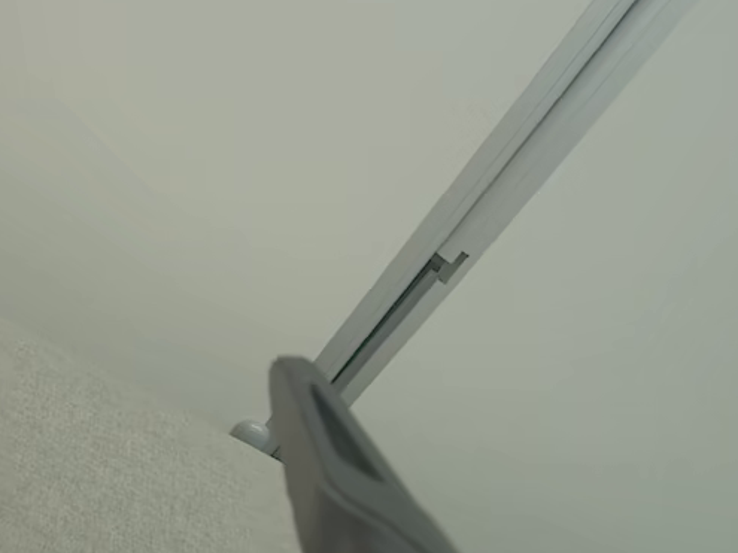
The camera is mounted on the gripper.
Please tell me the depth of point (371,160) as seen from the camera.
69.4 centimeters.
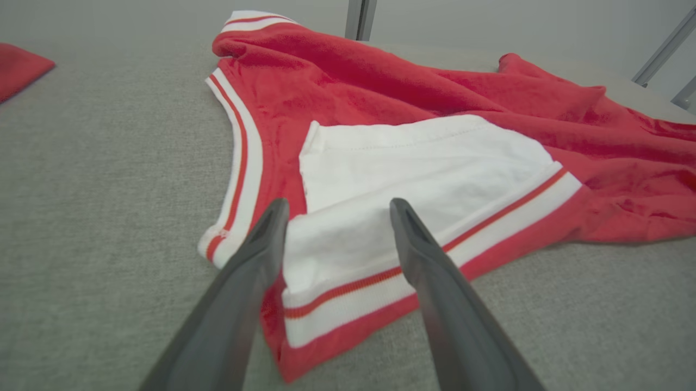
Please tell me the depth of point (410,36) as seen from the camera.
64.4 centimeters.
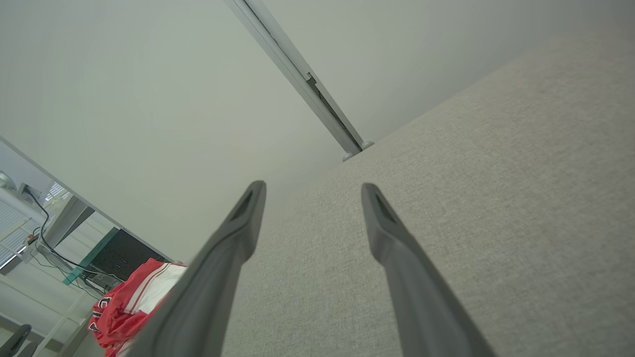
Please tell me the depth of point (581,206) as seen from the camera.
15.8 centimeters.
